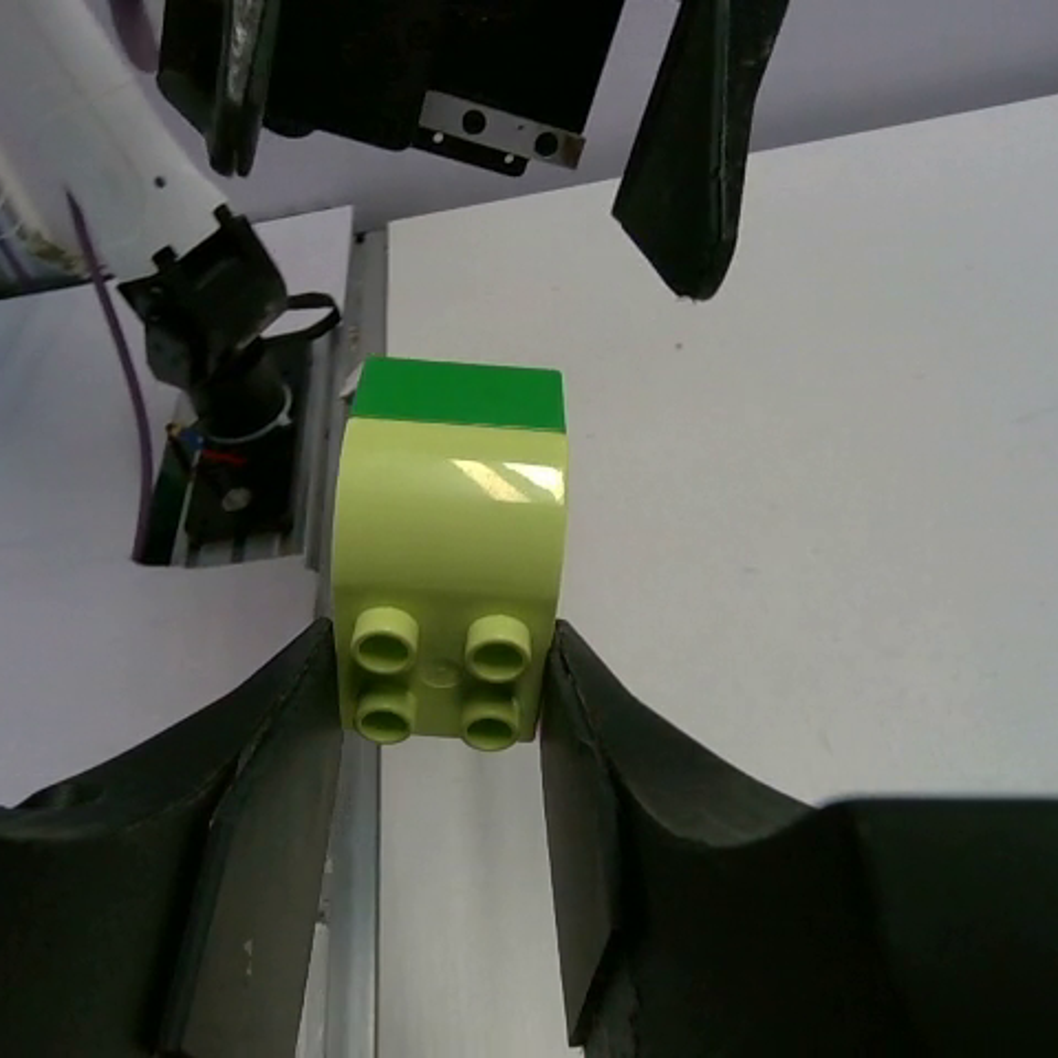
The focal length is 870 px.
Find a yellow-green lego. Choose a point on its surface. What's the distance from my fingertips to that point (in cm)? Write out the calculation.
Where the fingertips would meet: at (444, 638), depth: about 14.9 cm
Yellow-green lego: at (448, 508), depth: about 11.7 cm
Ahead = object depth - fingertip depth = 11.7 - 14.9 = -3.2 cm
Right of the fingertips: about 0.2 cm
Down from the fingertips: about -2.1 cm
Total distance = sqrt(ahead^2 + right^2 + down^2) = sqrt((-3.2)^2 + 0.2^2 + (-2.1)^2) = 3.8 cm
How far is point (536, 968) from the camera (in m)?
0.35
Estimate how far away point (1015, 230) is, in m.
0.62
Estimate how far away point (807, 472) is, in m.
0.50
